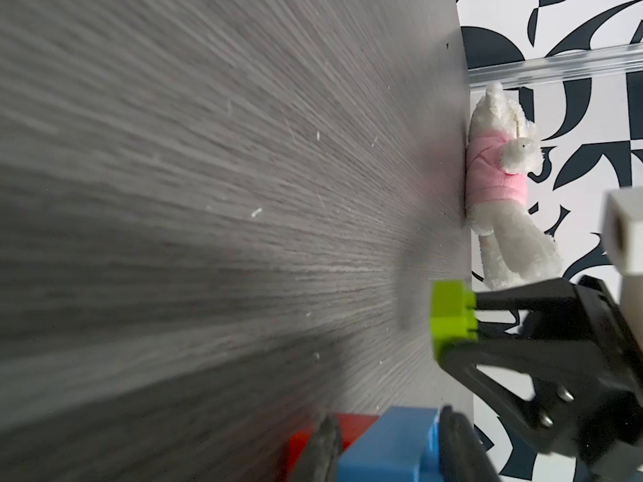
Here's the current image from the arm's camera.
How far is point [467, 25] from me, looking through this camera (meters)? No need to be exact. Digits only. 0.58
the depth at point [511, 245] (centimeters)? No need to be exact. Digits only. 44
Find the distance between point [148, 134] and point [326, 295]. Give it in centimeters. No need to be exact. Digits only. 8
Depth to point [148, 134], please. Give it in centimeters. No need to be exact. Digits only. 7
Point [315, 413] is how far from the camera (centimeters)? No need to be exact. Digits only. 13
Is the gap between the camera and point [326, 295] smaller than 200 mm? yes
